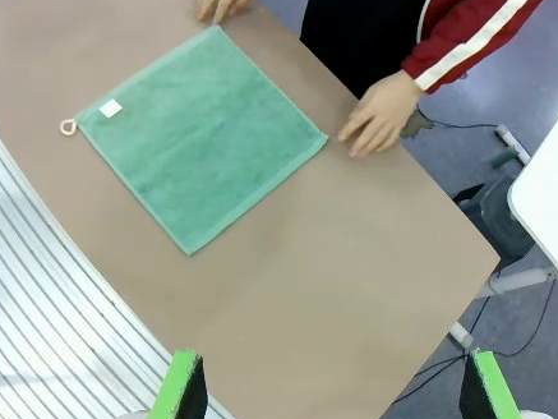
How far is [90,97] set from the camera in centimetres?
80.3

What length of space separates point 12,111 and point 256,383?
66.2 centimetres

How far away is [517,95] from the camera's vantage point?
2287 mm

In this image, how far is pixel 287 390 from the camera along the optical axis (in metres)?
0.725

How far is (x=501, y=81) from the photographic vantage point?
2.283 m

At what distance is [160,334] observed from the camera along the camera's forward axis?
710 mm

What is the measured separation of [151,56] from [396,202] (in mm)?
557

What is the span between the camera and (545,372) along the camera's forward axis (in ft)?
5.964

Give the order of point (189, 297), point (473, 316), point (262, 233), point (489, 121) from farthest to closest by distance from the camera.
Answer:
1. point (489, 121)
2. point (473, 316)
3. point (262, 233)
4. point (189, 297)

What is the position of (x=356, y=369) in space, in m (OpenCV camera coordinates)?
(0.132, 0.277, 0.760)

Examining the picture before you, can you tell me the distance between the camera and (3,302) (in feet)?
2.582

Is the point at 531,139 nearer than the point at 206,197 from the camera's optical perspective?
No

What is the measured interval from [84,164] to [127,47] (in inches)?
10.07

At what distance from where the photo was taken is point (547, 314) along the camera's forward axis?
190.9 centimetres

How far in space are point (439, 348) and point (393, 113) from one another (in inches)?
51.13

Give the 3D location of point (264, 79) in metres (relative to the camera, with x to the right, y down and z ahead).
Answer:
(-0.030, -0.255, 0.891)

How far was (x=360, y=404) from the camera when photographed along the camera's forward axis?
0.742 metres

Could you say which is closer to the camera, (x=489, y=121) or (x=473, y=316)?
(x=473, y=316)

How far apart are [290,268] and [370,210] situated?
196 millimetres

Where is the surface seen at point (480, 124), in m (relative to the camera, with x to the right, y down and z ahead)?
(1.000, -0.439, 2.144)

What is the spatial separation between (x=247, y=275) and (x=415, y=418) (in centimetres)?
127.4

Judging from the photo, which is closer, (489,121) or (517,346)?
(517,346)

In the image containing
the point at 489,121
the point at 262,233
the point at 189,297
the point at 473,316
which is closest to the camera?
the point at 189,297
